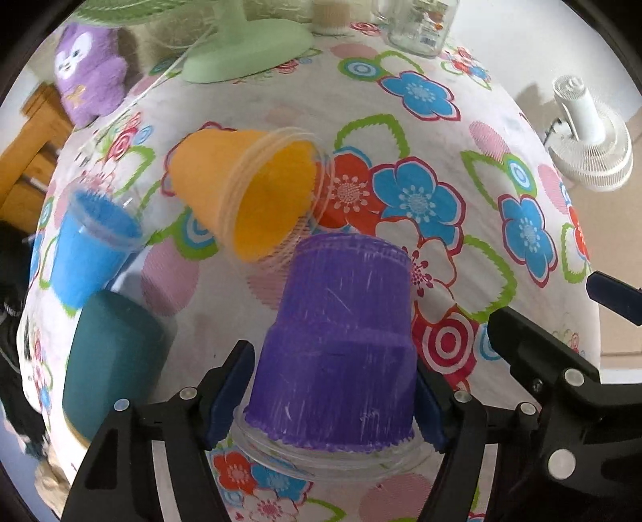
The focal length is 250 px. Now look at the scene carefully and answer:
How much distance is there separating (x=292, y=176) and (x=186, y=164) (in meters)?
0.063

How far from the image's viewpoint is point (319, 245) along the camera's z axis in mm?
90

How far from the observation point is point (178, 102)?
0.185 m

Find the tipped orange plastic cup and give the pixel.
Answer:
(249,189)

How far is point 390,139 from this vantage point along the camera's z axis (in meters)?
0.170

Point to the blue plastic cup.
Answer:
(90, 249)

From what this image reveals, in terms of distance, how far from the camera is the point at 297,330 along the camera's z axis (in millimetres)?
77

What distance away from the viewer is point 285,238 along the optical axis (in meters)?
0.151

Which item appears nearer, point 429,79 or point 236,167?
point 236,167

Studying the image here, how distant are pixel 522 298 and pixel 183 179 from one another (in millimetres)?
245

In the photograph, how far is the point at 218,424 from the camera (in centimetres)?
6.8

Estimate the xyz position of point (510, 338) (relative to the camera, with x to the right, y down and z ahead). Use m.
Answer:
(0.069, 0.021, 0.069)

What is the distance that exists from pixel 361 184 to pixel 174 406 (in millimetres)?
165

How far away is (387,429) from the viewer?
0.210ft

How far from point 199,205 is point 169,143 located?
0.480 ft

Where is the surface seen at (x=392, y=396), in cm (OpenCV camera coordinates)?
(2.2, 3.7, 6.9)

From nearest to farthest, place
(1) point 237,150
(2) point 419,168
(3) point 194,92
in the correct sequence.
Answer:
(1) point 237,150
(2) point 419,168
(3) point 194,92

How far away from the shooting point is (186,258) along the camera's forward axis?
15.2cm

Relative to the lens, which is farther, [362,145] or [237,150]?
[362,145]
